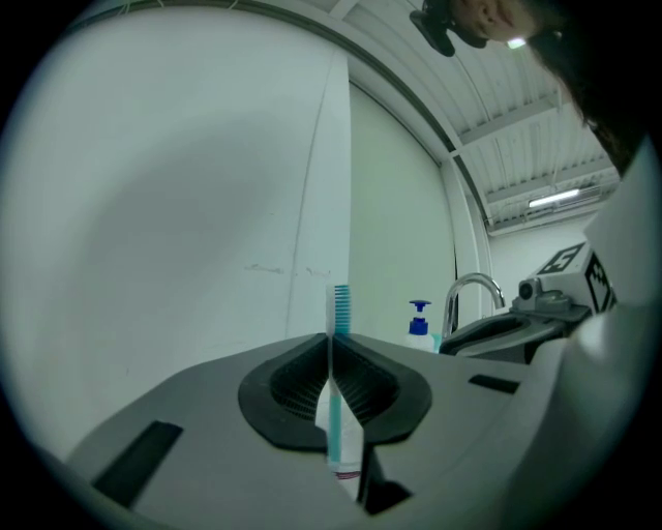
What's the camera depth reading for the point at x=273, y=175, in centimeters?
Around 20.9 centimeters.
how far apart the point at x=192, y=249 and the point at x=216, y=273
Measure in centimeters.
4.0 centimeters or so.
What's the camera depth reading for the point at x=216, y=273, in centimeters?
It's roughly 15.6 centimeters from the lens.
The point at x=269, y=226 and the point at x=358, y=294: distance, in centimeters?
My estimate is 36.8 centimeters.
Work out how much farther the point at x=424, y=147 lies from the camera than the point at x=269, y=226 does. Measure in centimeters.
The gap is 102.7 centimeters.
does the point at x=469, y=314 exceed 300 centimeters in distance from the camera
No.
